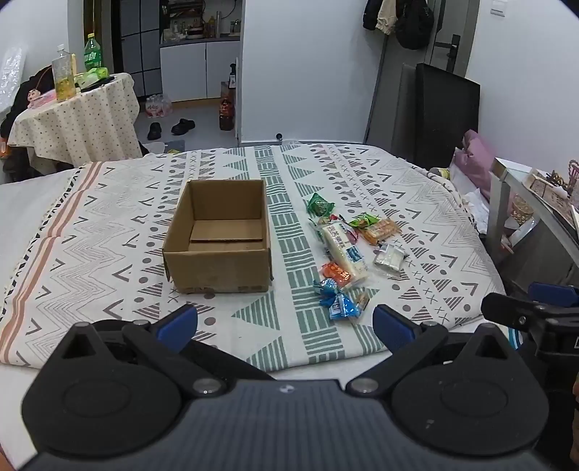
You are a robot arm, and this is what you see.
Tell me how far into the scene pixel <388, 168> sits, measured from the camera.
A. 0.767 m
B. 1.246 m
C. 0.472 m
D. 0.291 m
A
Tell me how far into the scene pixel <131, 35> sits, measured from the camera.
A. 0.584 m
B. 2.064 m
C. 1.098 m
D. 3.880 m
B
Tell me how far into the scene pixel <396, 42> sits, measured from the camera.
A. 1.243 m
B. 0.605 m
A
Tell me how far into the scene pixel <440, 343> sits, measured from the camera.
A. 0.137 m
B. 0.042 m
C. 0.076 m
C
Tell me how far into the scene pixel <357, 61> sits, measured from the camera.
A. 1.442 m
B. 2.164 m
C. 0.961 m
A
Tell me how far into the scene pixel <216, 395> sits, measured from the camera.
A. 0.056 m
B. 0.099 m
A
